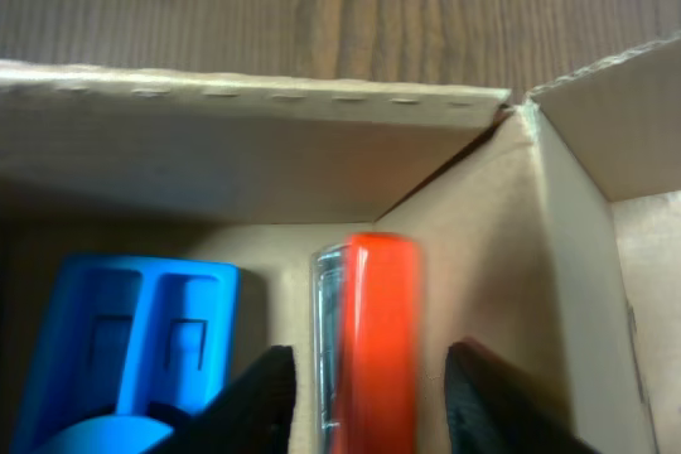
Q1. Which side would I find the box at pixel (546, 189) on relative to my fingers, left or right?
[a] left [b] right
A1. b

